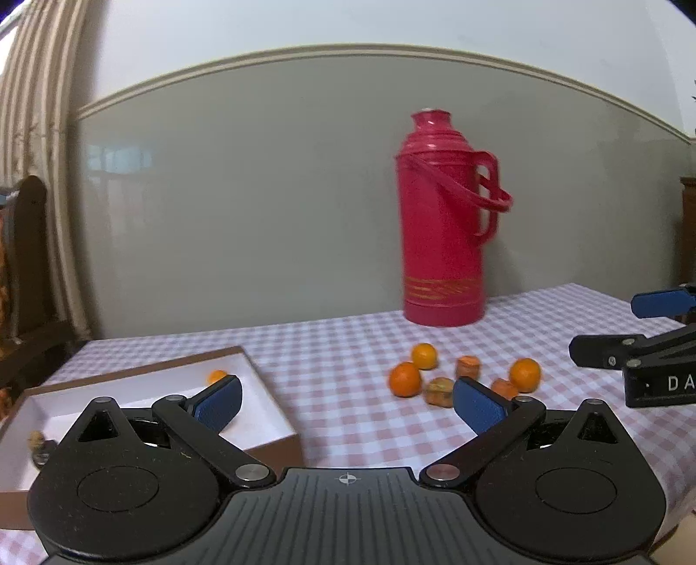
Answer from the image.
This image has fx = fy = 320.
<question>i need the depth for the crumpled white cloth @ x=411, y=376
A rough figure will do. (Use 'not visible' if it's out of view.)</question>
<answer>not visible</answer>
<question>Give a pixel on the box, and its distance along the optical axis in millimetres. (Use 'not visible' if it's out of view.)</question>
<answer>x=279, y=417, 270 millimetres</answer>
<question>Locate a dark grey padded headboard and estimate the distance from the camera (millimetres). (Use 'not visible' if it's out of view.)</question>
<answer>not visible</answer>
